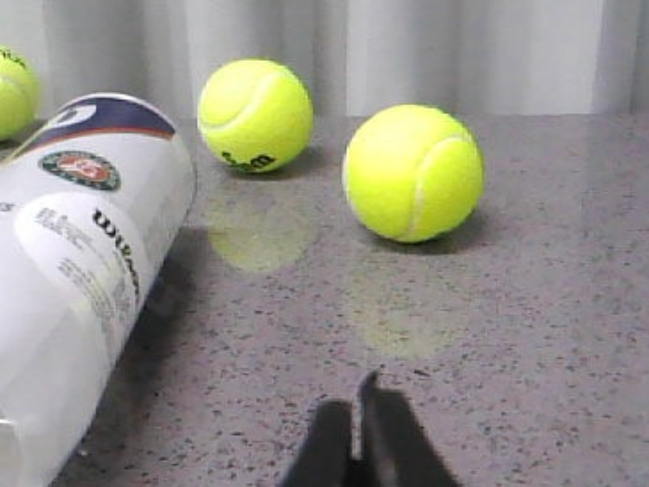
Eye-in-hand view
Tell me the distance from the viewpoint to the point at (98,287).
Answer: The point at (98,287) sits about 270 mm away.
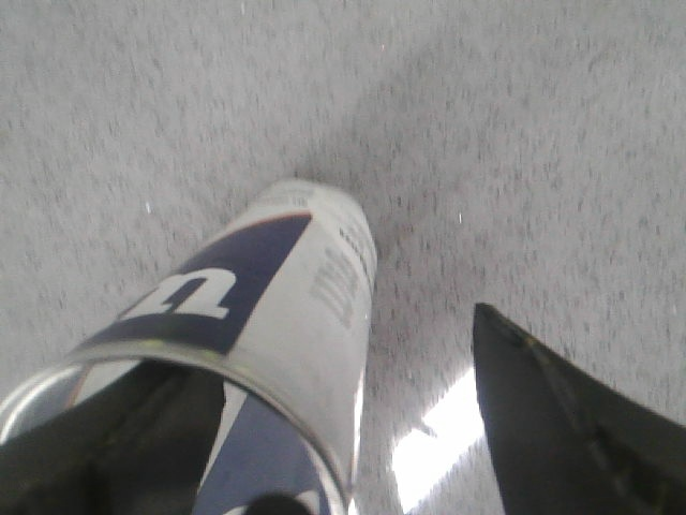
Tell me the distance from the viewpoint to the point at (174,362).
Answer: The point at (174,362) sits about 96 mm away.
